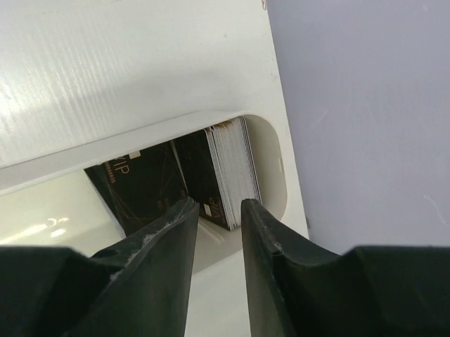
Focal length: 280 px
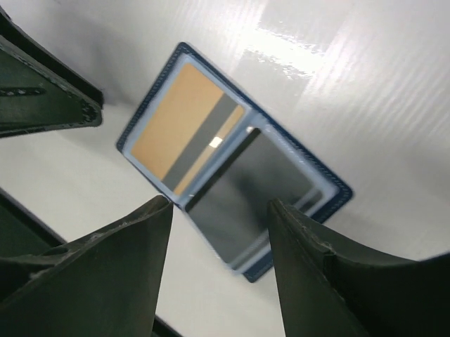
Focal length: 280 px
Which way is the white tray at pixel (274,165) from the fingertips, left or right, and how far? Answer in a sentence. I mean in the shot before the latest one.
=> Compared with the fingertips, the white tray at pixel (274,165) sits off to the side by 4.4 cm to the right.
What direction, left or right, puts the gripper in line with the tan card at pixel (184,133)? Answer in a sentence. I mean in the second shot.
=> To center on the tan card at pixel (184,133), the arm must translate left.
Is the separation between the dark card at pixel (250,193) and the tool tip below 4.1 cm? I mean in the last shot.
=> No
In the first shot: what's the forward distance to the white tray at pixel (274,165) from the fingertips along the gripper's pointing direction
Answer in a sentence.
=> In the gripper's forward direction, the gap from the tips to the white tray at pixel (274,165) measures 6.3 cm.
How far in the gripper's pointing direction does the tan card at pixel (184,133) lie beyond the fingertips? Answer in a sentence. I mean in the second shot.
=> Ignoring sideways offset, the tan card at pixel (184,133) is ahead of the fingertips along the tool axis by 8.1 cm.
